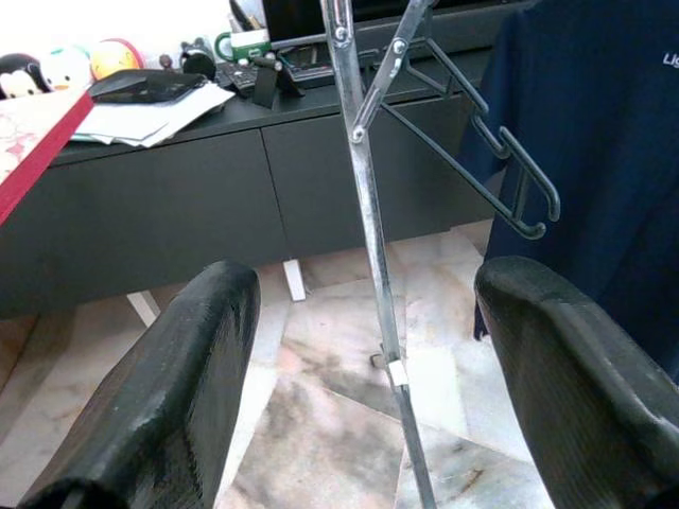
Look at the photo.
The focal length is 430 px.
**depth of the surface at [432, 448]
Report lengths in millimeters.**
Depth: 878 mm.

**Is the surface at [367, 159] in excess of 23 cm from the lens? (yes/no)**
Yes

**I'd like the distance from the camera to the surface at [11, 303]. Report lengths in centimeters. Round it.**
93 cm from the camera.

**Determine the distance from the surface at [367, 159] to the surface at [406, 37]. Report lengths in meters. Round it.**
Best guess: 0.11 m.

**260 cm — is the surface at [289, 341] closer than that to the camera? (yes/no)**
Yes

